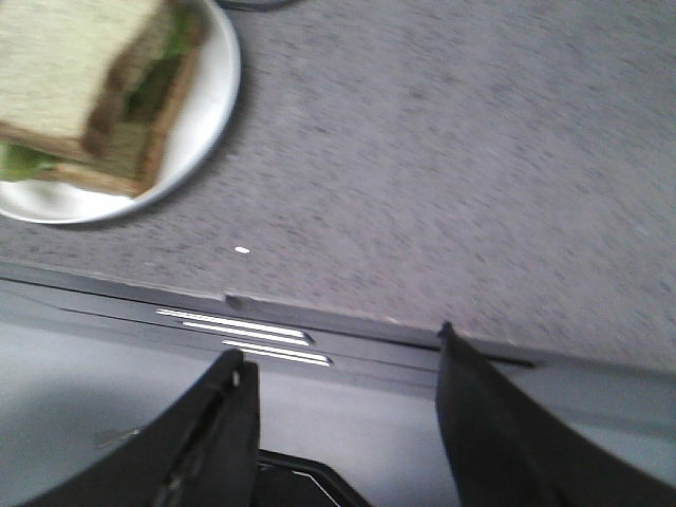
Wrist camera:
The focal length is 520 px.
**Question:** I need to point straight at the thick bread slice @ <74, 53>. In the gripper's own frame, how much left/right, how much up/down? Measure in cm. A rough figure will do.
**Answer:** left by 14 centimetres; up by 7 centimetres

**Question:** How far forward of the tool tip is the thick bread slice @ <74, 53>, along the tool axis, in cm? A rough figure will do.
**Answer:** 19 centimetres

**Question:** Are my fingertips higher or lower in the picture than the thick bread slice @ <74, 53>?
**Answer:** lower

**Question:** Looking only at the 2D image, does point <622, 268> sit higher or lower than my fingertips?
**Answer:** higher

